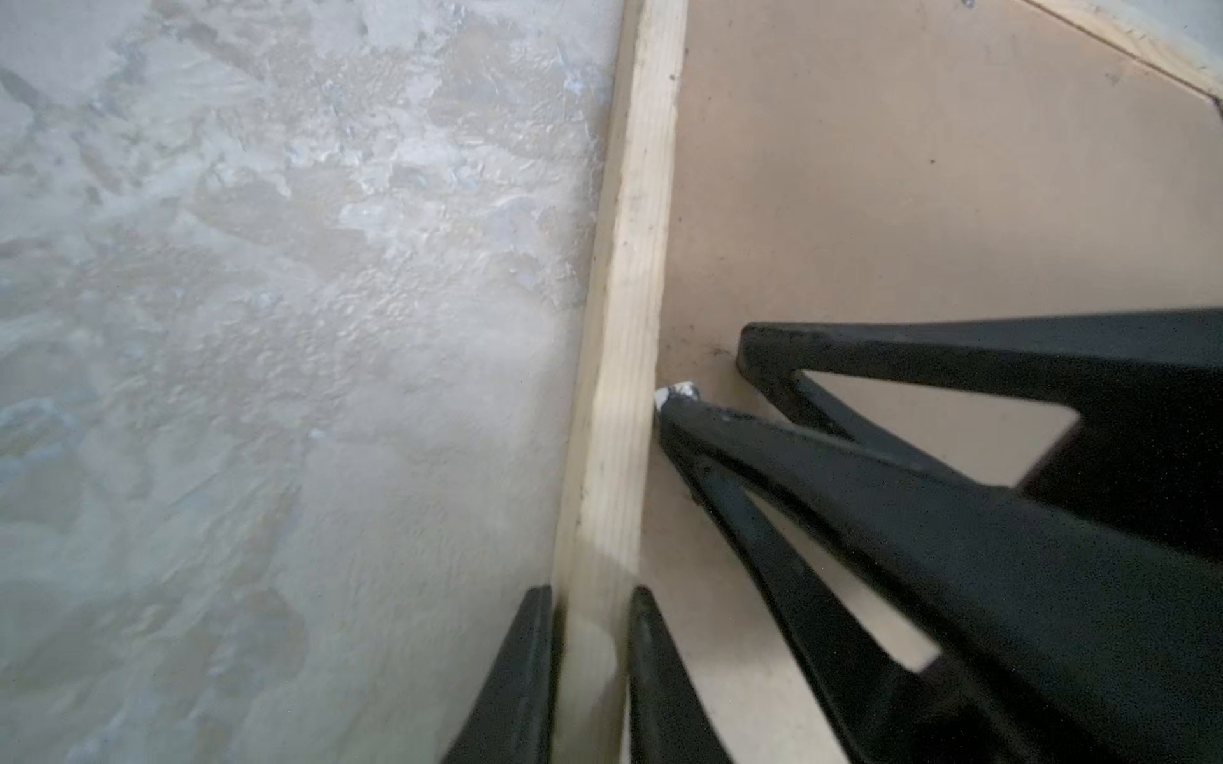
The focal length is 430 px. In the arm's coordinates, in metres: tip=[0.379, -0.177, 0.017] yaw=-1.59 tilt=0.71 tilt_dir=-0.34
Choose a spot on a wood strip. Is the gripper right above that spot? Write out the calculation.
Wood strip: pixel (613, 399)
Going straight down, the gripper lands at: (585, 616)
Error right in the image ≈ 0.004 m
Error up in the image ≈ 0.043 m
Image right, in the arm's axes = (cos(yaw), sin(yaw)) = (cos(-1.59), sin(-1.59)) = (-0.019, -1.000)
Image up, in the arm's axes = (-sin(yaw), cos(yaw)) = (1.000, -0.019)
Move = error right × image right + error up × image up = 0.004 × (-0.019, -1.000) + 0.043 × (1.000, -0.019) = (0.043, -0.005) m
Target = tip + move = (0.379, -0.177) + (0.043, -0.005) = (0.422, -0.182) m
Distance to move = √(0.043² + (-0.005)²) = 0.043 m
Lined up (within 0.02 m)? 0.043 ≥ 0.02, so no
